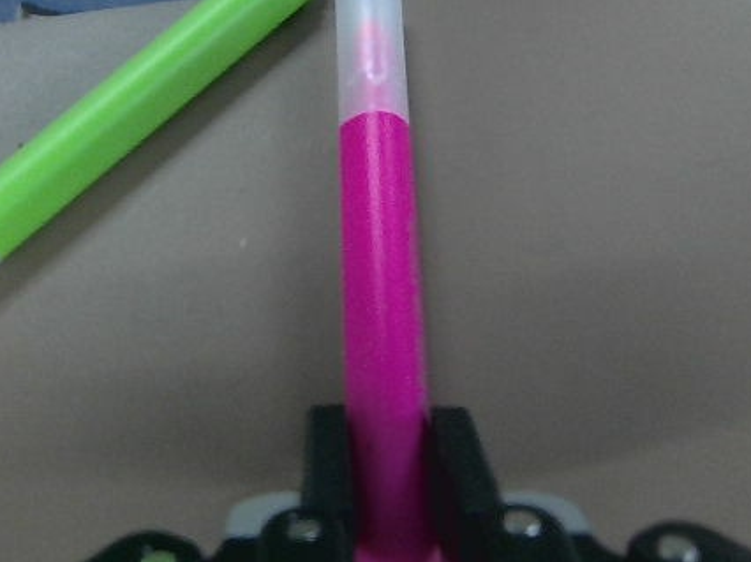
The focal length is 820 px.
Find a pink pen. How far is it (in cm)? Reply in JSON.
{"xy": [385, 360], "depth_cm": 15.1}
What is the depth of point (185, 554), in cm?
10.8
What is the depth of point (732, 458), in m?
0.165
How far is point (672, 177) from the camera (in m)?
0.187
